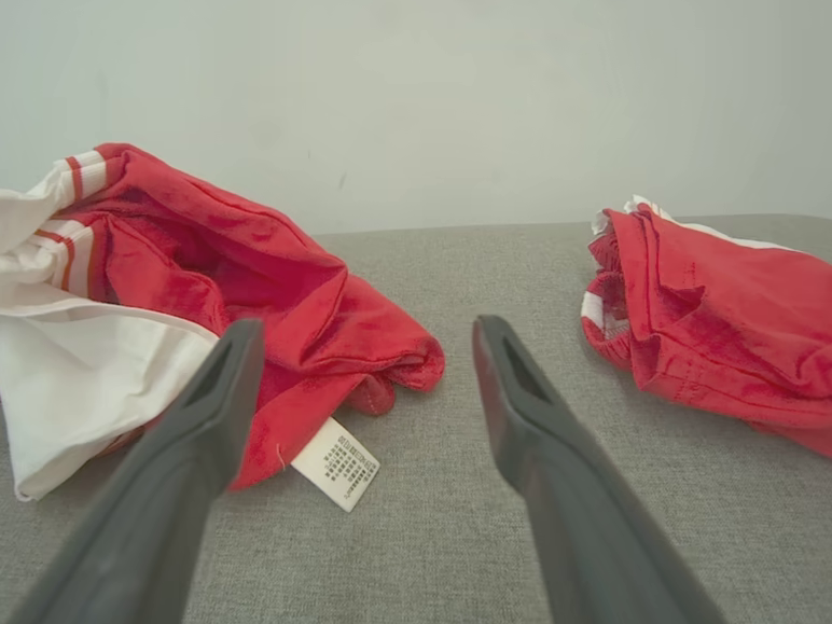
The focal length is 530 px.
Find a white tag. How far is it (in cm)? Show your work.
Position in the image: (335, 460)
Opposite edges: (310, 440), (365, 487)
Size in the image = √((365 - 310)² + (487 - 440)²) = 72 px
Physical size ≈ 3.1 cm
Depth = focal length · physical size / size in the image = 530 · 3.1 / 72 = 22.8 cm
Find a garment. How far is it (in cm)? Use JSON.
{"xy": [96, 272], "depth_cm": 24.7}
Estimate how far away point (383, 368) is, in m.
0.247
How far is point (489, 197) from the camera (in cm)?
64.0
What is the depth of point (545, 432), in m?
0.080
